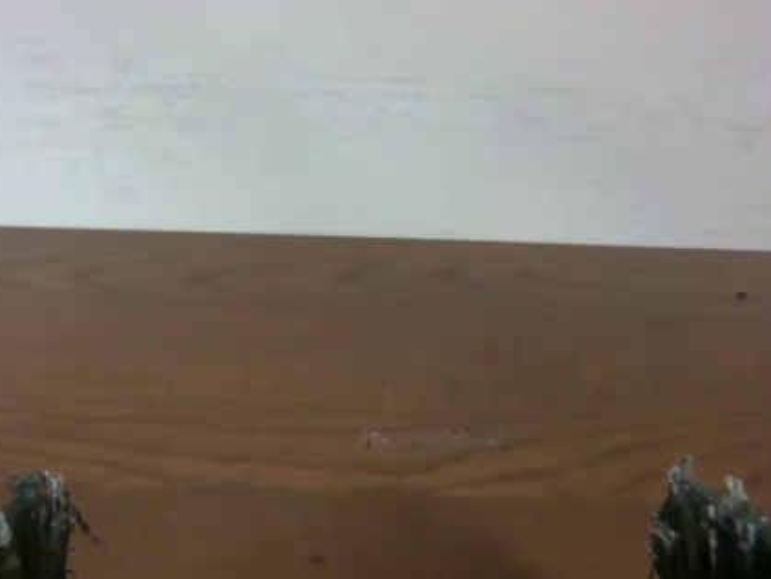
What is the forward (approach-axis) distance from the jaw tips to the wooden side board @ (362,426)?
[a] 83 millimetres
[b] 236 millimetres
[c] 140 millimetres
b

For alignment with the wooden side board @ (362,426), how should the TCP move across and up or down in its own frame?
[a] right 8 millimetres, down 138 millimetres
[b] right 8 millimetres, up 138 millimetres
a

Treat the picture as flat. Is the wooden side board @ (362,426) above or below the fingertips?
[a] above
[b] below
a

